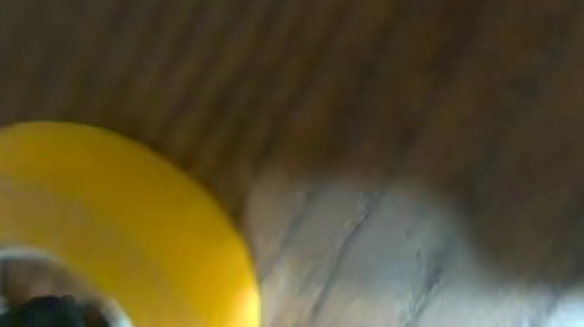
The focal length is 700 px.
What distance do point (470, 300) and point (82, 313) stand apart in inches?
2.33

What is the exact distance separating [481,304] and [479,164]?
0.86 inches

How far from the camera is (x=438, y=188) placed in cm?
9.6

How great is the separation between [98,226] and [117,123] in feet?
0.059

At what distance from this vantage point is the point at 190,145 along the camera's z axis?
0.103 meters

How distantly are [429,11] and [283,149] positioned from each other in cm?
2.8

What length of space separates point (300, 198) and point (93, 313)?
3.8 centimetres

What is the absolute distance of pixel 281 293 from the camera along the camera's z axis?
0.357 ft

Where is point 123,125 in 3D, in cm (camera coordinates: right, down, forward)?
(-2.3, -0.6, 10.5)

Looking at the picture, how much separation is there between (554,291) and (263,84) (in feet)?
0.166

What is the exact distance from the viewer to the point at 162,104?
0.102 m

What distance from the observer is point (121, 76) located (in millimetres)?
102

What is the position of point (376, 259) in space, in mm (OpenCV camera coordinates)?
(12, 14, 103)

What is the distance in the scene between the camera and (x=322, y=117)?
0.097 meters

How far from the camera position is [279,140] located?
10.0cm

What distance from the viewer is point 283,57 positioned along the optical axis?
0.312 feet

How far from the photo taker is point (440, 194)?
0.317 ft

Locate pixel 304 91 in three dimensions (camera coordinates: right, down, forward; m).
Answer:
(0.002, -0.010, 0.096)
